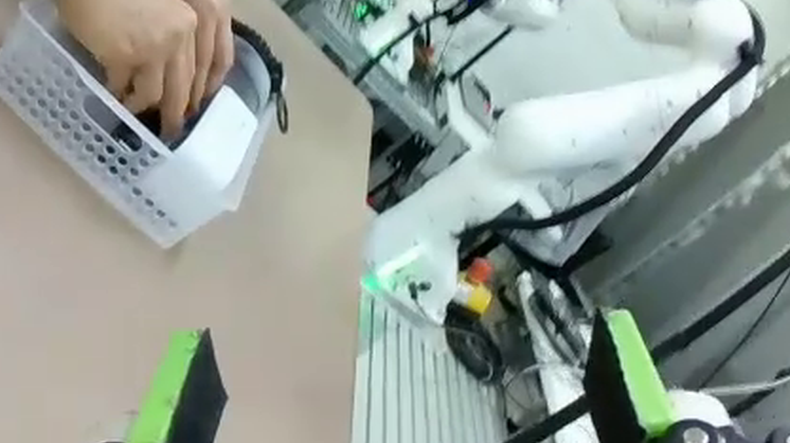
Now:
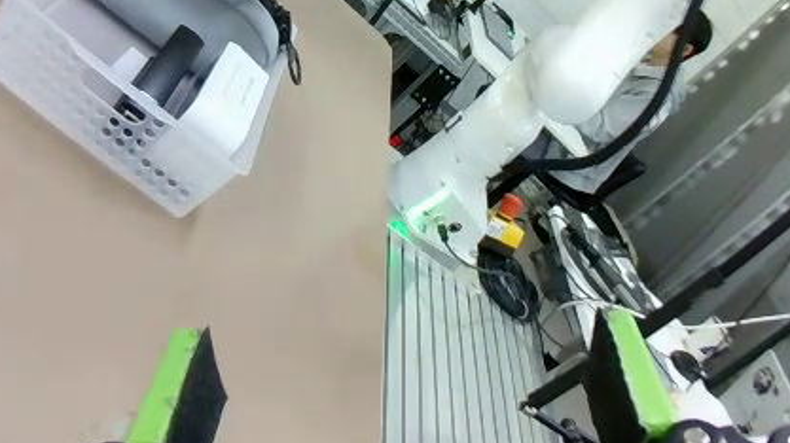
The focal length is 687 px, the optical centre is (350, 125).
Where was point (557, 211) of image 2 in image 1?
[526, 277]
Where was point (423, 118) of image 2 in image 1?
[395, 184]
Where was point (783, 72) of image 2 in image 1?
[754, 156]
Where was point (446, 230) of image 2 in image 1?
[416, 288]
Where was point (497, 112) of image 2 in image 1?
[472, 179]
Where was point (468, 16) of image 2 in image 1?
[447, 86]
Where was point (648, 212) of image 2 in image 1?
[614, 288]
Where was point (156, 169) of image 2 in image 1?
[146, 199]
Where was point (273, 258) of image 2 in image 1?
[253, 295]
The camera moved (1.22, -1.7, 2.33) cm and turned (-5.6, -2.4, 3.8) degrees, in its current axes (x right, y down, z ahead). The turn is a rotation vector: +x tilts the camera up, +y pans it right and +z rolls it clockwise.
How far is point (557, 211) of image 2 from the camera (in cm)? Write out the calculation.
Match in image 1: (526, 277)
Lens distortion: too large to triangulate
Estimated depth ≈ 127.2 cm
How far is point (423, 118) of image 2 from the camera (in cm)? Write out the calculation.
Match in image 1: (395, 184)
Lens distortion: small
Corrected for the turn = (395, 184) rotated by (5.6, 2.4, -3.8) degrees = (425, 113)
Disparity in y = 113 - 118 = -5 px, too small to triangulate
Estimated depth ≈ 231.4 cm
